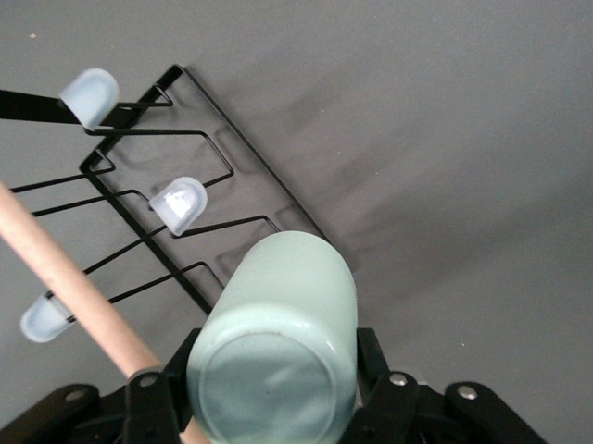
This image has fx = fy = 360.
[INFO] distance to the spot at pixel 220,271 minus distance to the spot at pixel 296,422: 0.21 m.
